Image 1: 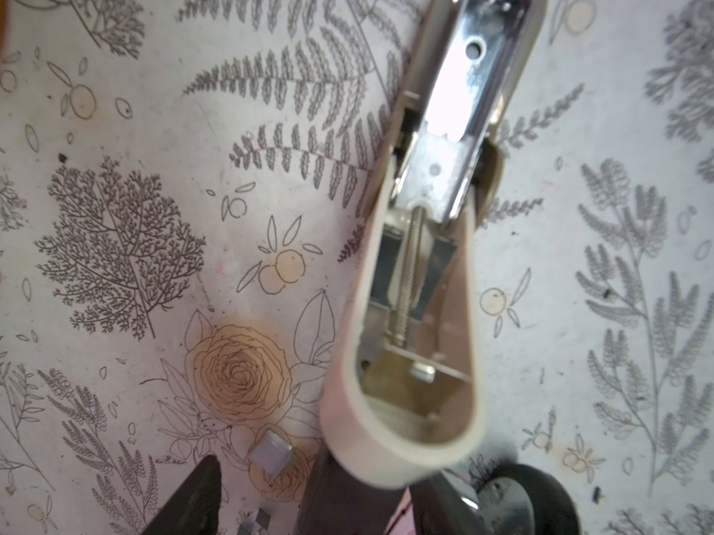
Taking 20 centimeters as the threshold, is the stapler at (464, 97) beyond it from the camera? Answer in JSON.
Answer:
{"value": false}
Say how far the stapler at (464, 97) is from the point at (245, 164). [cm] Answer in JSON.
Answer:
{"value_cm": 6.3}
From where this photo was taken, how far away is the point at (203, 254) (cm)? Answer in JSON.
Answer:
{"value_cm": 10.6}
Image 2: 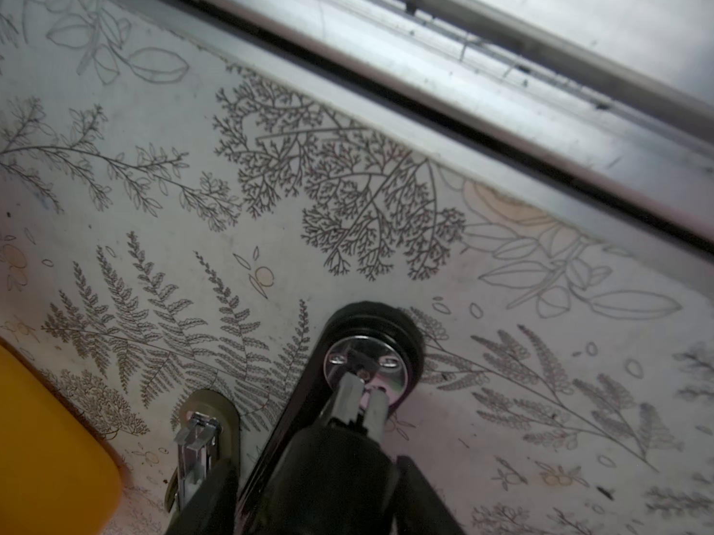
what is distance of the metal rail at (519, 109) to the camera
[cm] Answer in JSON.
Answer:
{"value_cm": 8.7}
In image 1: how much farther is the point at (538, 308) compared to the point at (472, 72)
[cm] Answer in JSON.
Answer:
{"value_cm": 2.5}
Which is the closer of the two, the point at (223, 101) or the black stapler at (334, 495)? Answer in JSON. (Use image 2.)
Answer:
{"value": "black stapler at (334, 495)"}
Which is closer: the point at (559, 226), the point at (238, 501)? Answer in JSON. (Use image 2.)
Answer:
{"value": "point at (559, 226)"}
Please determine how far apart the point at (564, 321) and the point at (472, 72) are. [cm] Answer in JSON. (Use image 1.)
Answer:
{"value_cm": 7.6}
